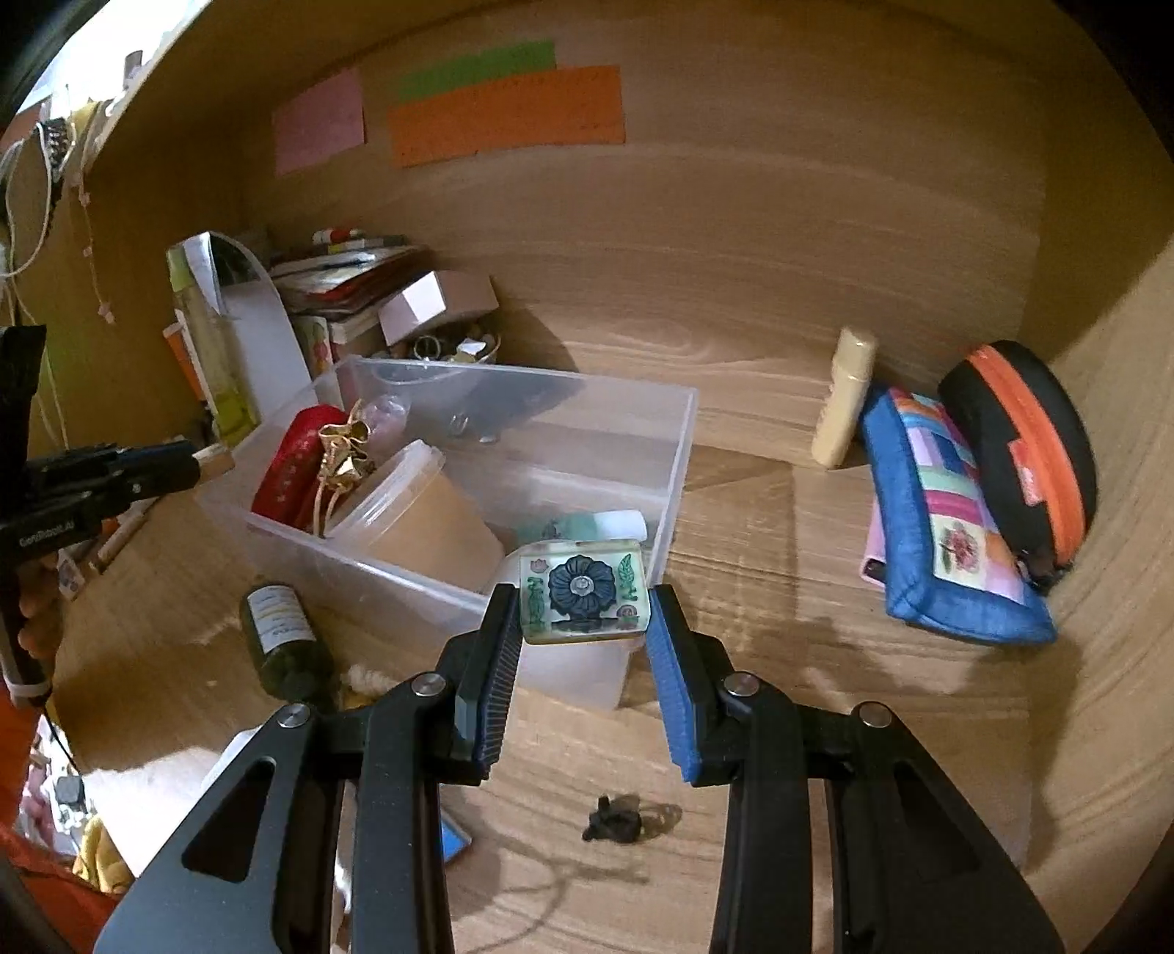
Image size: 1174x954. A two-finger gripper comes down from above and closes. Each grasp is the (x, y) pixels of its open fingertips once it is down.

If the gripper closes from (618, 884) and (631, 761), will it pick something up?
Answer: Yes

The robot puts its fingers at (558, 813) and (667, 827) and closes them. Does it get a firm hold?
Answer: Yes

